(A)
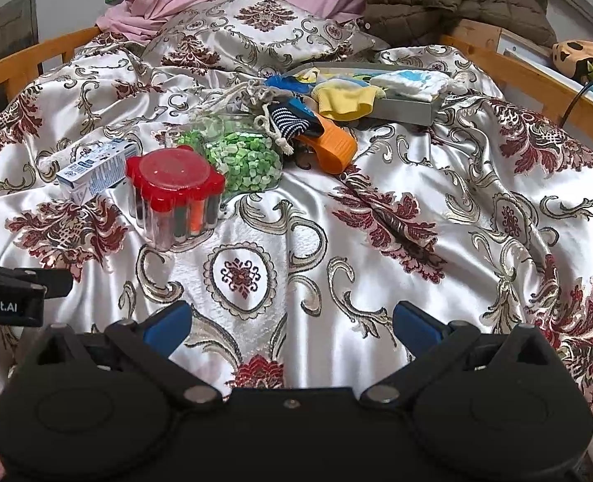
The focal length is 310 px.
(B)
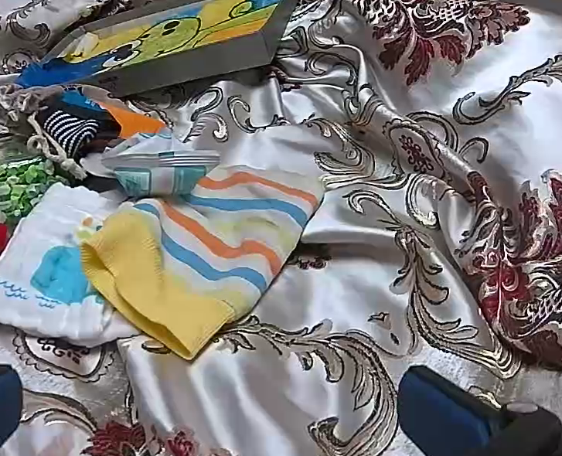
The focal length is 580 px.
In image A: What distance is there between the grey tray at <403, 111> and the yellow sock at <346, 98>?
That's roughly 8.8 centimeters.
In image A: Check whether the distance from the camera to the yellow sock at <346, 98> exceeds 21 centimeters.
Yes
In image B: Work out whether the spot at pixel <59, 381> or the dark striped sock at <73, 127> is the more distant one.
It's the dark striped sock at <73, 127>.
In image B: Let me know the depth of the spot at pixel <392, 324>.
The spot at pixel <392, 324> sits about 34.5 centimeters away.
